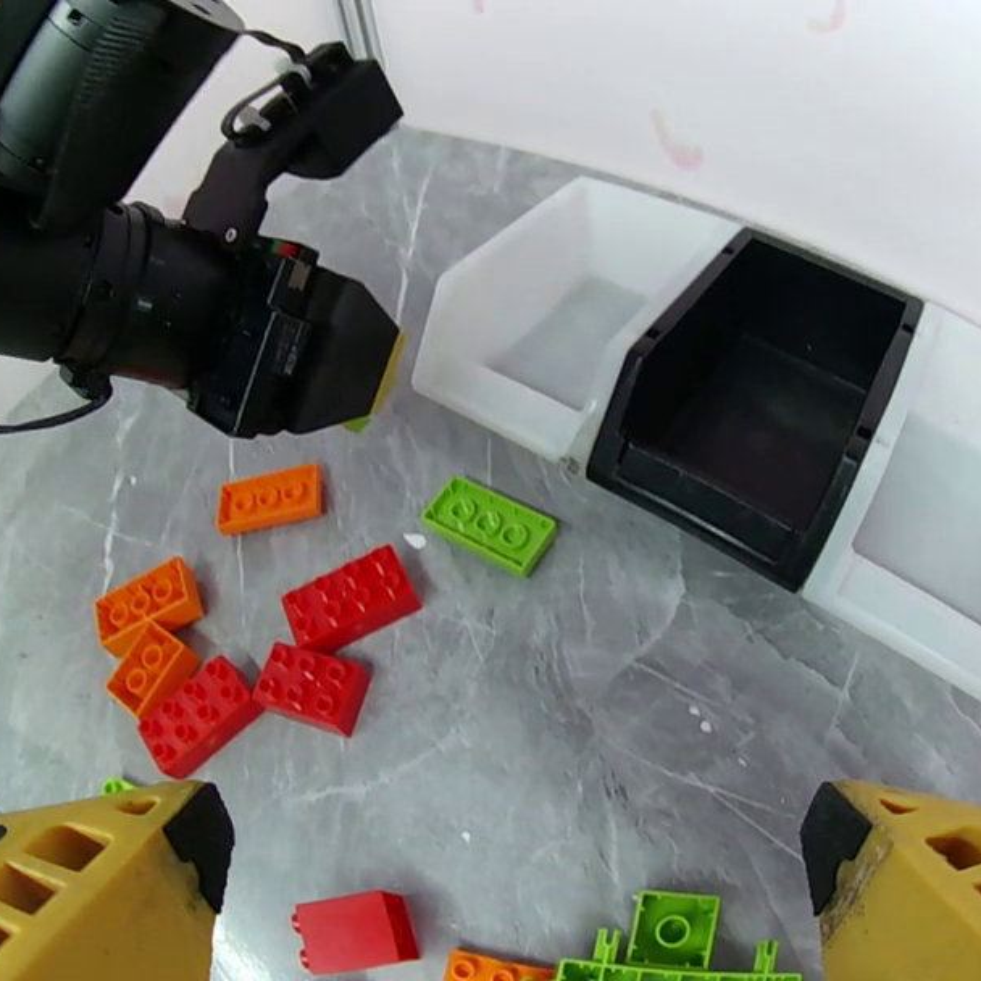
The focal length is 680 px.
### From the viewpoint of someone looking back toward the camera, is the green brick at column 675, row 925 right of the bright green lego at column 478, row 518?
A. yes B. no
B

### If this photo were rotated 180 degrees, which would then sit nearer the top edge, the green brick at column 675, row 925 or the bright green lego at column 478, row 518?
A. the green brick B. the bright green lego
A

### Scrolling through this picture from its upper end, which of the green brick at column 675, row 925 or the bright green lego at column 478, row 518 do you come across first?
A. the green brick B. the bright green lego
B

### Someone told to hand over the right one of the green brick at column 675, row 925 and the bright green lego at column 478, row 518, as seen in this photo, gives the green brick at column 675, row 925. Was that wrong?
A. yes B. no
B

### If the gripper is at the image centre, which way, left or right, must it move in the image to get away from the black bin at column 751, row 396?
A. left B. right
A

